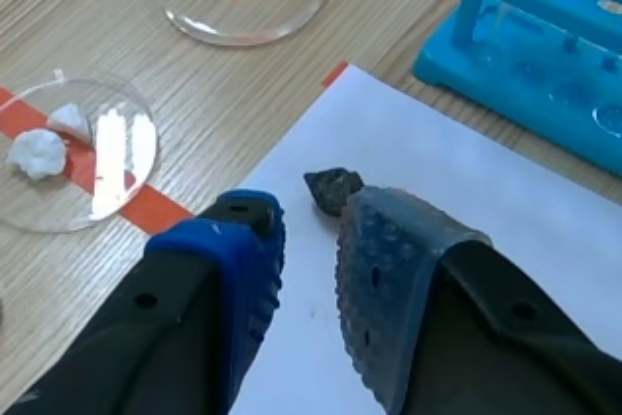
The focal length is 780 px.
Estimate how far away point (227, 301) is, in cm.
11.6
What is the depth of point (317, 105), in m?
0.36
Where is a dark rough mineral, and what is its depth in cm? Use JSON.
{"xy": [331, 187], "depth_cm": 31.9}
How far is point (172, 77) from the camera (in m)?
0.38
